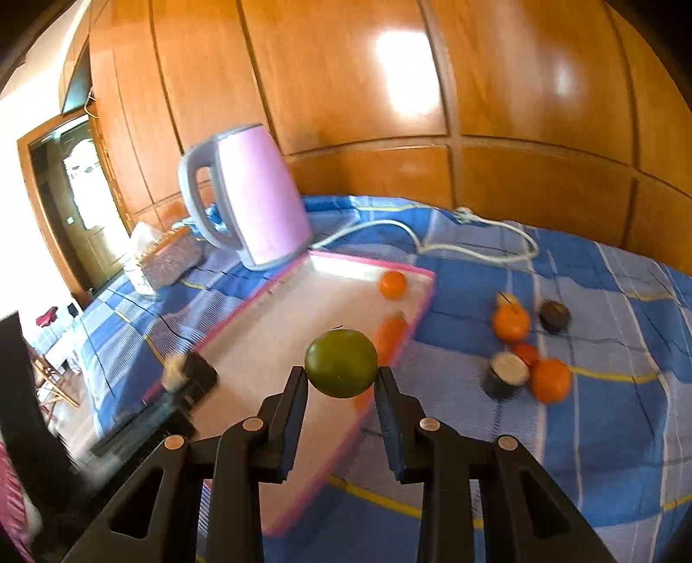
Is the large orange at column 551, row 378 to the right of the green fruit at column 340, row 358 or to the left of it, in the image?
Right.
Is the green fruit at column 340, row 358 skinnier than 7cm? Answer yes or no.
Yes.
